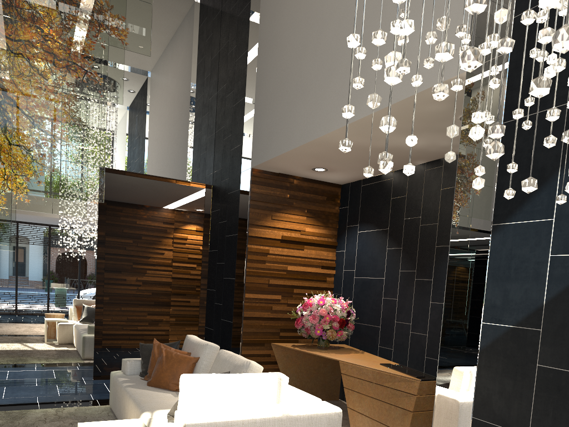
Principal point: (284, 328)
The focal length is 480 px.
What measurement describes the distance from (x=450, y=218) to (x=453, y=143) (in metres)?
0.69

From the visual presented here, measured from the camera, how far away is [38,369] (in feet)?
20.0

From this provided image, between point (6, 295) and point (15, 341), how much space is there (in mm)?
570

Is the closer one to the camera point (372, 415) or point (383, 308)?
point (372, 415)

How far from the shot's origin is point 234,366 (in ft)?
12.2

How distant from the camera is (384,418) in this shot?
4209 mm

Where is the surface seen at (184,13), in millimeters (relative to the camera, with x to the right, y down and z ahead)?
(-1352, -4243, 6457)

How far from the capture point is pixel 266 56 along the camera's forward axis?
5364mm

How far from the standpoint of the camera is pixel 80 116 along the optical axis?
205 inches

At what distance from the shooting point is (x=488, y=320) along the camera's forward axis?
2.73 meters

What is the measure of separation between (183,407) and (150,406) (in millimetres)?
1035

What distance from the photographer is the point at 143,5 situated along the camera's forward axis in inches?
211

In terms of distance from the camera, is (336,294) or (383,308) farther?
(336,294)

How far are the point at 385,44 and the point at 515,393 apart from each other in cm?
269

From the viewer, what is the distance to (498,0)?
2.70m

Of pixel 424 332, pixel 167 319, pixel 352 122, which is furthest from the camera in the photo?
pixel 167 319

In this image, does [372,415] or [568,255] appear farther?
[372,415]

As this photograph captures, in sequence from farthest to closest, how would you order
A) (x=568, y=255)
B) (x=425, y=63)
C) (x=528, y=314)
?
1. (x=528, y=314)
2. (x=568, y=255)
3. (x=425, y=63)

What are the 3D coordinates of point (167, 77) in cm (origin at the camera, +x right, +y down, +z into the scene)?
(-157, -338, 645)

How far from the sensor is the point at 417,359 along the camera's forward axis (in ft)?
16.5

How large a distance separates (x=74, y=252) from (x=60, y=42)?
234 cm

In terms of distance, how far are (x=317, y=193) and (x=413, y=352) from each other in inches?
96.2

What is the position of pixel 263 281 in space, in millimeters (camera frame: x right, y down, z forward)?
(-265, -583, 5935)
